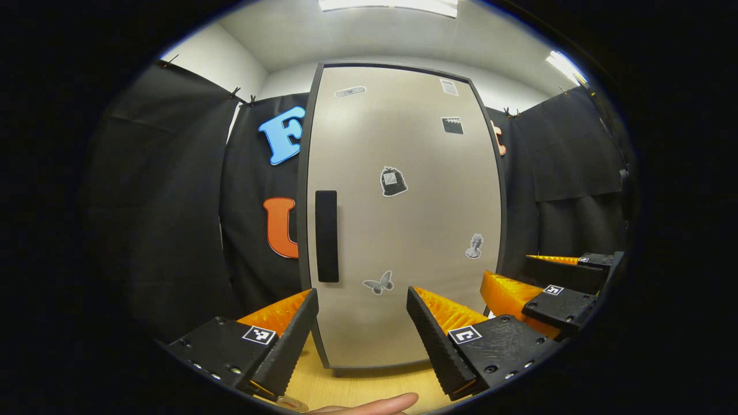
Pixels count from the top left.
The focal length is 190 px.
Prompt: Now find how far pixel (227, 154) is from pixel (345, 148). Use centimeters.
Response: 85.4 cm

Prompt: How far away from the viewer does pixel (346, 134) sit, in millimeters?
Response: 272 mm

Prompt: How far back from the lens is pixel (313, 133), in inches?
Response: 10.6 in

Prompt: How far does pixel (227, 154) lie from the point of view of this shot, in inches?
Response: 27.7 in

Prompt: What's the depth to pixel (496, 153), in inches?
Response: 12.2 in

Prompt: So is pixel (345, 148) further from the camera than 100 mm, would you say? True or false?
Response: true

